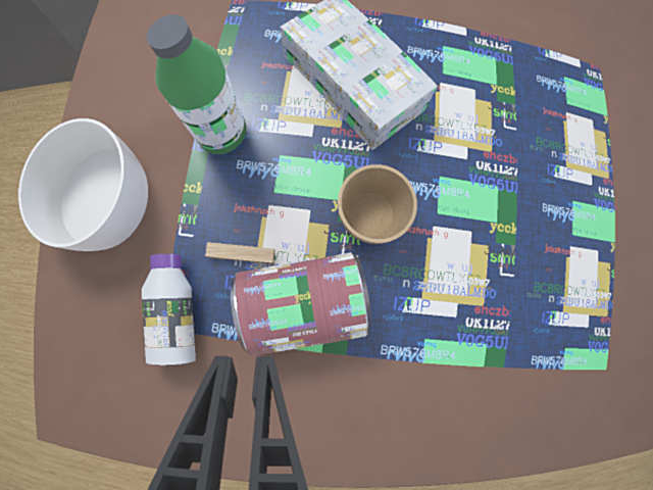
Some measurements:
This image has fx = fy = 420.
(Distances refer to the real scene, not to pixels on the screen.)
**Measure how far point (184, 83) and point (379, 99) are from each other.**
~17.7 cm

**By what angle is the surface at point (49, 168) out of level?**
~86°

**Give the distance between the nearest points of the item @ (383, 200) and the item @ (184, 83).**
~11.8 cm

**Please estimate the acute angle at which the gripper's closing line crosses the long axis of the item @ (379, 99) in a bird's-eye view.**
~52°

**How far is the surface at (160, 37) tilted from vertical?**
~90°

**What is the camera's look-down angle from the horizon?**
~82°

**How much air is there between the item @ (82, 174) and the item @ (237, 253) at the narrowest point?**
~7.9 cm

